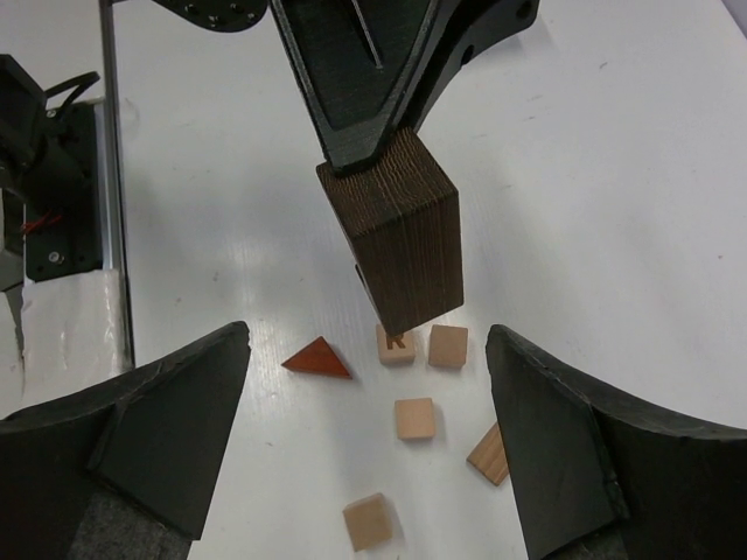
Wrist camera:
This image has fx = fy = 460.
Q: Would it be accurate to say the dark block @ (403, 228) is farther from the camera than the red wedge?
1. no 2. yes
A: 1. no
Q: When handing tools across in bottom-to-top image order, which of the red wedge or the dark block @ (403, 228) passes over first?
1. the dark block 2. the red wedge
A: 2. the red wedge
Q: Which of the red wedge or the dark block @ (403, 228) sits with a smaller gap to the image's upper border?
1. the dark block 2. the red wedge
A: 1. the dark block
